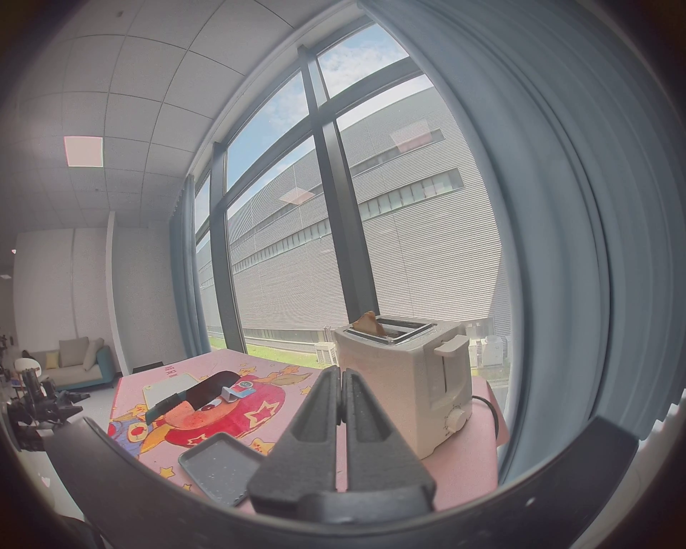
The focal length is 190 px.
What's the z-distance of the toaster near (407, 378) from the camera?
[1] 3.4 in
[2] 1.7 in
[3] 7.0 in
3
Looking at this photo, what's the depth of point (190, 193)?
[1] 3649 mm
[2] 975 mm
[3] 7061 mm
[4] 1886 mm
4
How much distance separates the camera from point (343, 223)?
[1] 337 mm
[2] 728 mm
2
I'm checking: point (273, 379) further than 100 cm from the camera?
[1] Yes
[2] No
2
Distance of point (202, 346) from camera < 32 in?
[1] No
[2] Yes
1
